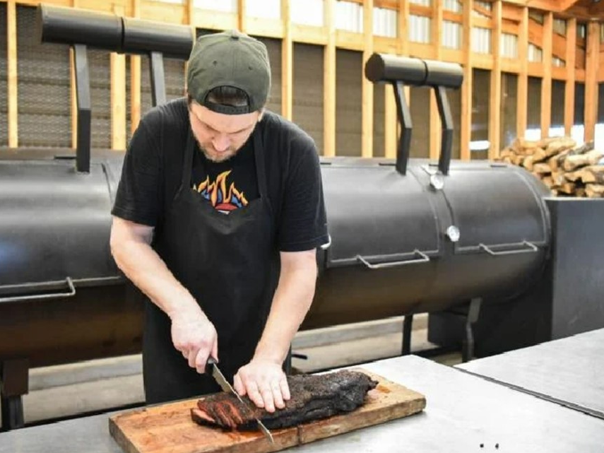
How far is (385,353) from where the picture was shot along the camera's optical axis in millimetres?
4303

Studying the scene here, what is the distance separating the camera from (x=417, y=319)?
5.09m

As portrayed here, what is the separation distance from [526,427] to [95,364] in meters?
2.91

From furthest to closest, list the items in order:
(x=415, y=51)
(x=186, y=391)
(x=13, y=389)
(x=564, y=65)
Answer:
(x=564, y=65) > (x=415, y=51) > (x=13, y=389) > (x=186, y=391)

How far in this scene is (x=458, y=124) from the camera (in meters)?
6.28

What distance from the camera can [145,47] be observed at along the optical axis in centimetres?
264

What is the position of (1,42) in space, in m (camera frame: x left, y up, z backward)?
(1.91, 1.17, -4.02)

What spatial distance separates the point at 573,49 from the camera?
7.03m

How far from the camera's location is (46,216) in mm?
2314

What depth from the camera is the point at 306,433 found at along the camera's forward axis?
49.7 inches

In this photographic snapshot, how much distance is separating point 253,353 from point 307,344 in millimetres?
2539

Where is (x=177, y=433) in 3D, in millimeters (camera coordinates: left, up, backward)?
(238, -396, -1224)

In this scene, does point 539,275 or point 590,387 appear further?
point 539,275

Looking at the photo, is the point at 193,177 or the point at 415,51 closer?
the point at 193,177

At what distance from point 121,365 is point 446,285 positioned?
6.25 feet

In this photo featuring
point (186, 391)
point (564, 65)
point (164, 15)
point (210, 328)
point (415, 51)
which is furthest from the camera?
point (564, 65)

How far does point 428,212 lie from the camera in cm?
325

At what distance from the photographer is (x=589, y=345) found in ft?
6.67

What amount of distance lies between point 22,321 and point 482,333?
2.88 meters

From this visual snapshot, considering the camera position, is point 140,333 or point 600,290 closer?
point 140,333

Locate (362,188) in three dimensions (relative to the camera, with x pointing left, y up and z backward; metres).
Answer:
(-0.29, 0.18, -3.09)

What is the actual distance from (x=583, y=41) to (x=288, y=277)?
687cm

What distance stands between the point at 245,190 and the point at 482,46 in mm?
5330
